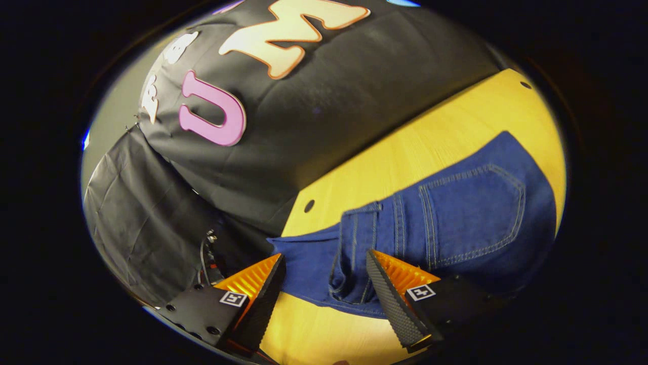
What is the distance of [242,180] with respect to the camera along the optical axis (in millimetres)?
611

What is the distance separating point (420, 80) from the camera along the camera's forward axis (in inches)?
10.35

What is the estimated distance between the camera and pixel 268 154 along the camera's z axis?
498mm

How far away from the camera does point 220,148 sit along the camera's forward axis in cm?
49.0

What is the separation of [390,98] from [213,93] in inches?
19.53

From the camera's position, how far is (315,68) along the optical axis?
0.278 metres

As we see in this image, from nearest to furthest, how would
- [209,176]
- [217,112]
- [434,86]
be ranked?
1. [434,86]
2. [217,112]
3. [209,176]

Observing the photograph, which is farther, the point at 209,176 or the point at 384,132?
the point at 209,176

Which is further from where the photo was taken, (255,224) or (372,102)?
(255,224)

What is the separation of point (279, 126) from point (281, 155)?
118mm

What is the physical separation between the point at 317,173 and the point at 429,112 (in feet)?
1.362

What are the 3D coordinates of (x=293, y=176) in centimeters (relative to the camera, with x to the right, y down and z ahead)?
(-11.3, -4.2, 57.3)

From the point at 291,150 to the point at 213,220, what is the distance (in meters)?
0.666

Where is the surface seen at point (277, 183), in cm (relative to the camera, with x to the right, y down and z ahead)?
(-18.5, -1.4, 61.1)

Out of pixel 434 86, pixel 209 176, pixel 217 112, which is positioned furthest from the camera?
pixel 209 176

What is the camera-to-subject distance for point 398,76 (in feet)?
0.878

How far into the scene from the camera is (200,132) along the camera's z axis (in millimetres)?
433

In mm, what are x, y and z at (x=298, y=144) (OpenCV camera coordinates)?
(-76, -141, 461)

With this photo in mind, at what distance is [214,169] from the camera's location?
22.43 inches

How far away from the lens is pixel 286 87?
0.323 meters

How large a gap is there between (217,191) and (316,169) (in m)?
0.516

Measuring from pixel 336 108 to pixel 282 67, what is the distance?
184 mm
